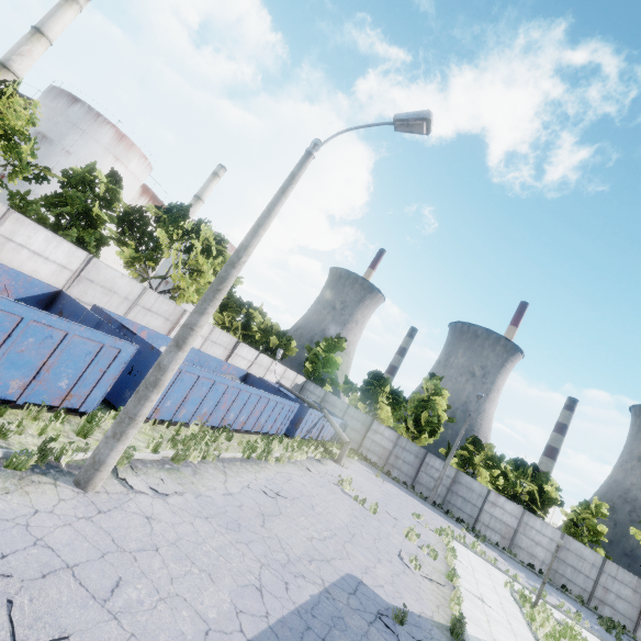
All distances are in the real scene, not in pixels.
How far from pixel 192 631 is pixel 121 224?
70.4ft

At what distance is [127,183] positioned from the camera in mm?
44241

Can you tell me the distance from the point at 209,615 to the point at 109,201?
20.2 metres

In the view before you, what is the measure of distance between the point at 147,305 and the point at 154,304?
14.0 inches

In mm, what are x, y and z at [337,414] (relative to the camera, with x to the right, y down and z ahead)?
(1837, 9714, 36793)

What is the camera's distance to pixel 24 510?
5.72 metres

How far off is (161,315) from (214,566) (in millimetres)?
14608

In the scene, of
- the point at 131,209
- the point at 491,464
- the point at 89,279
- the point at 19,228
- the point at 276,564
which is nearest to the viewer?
the point at 276,564

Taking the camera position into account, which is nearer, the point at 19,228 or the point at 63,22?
the point at 19,228

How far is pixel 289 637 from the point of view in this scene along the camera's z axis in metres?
6.31

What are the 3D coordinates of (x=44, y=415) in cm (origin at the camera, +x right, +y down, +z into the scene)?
(-666, 229, 878)

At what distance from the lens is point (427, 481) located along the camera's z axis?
3224 centimetres

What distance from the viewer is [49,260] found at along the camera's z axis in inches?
543

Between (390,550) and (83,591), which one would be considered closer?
(83,591)

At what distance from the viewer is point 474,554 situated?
2132 centimetres

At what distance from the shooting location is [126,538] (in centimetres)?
639

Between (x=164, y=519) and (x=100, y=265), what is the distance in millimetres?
11864

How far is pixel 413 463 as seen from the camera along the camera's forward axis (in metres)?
33.2

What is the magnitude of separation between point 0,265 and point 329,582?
40.9 feet

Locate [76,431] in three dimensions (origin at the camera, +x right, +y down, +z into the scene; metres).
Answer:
(-5.89, 2.68, 8.77)

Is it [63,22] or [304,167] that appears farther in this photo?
[63,22]

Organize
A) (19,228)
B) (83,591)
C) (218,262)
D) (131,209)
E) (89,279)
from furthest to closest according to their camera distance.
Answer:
1. (218,262)
2. (131,209)
3. (89,279)
4. (19,228)
5. (83,591)

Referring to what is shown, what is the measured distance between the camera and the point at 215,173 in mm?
54863
